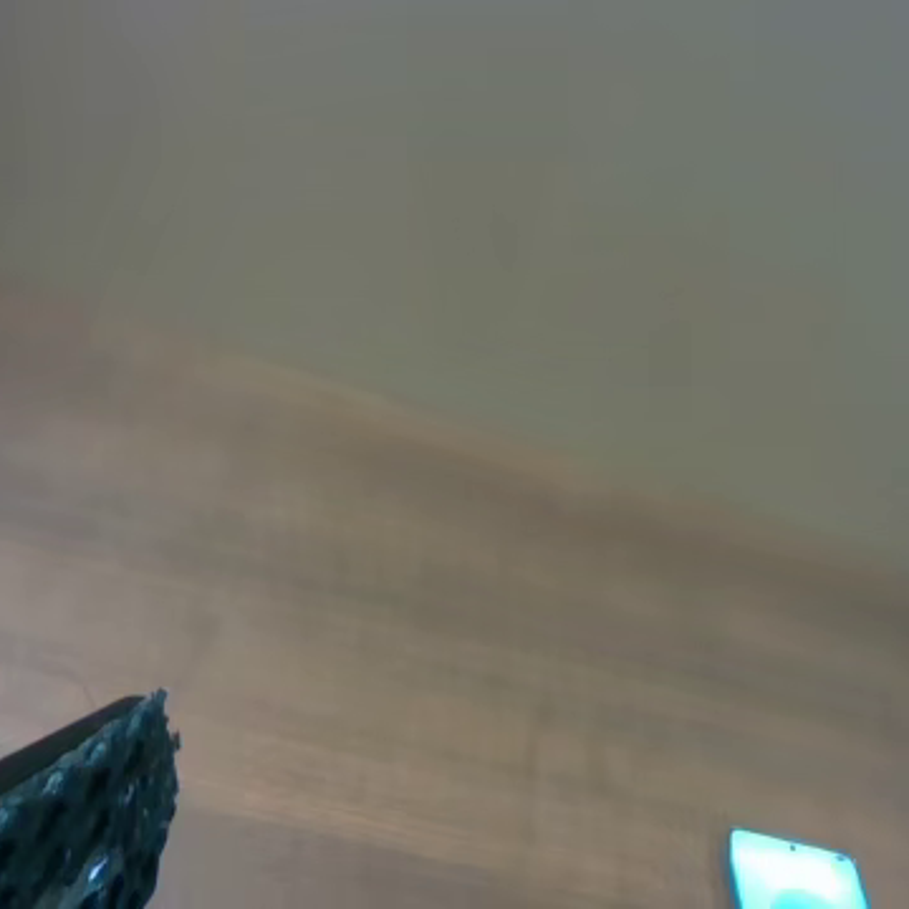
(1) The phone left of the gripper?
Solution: No
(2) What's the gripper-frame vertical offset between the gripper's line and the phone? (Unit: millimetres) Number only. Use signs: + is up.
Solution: -267
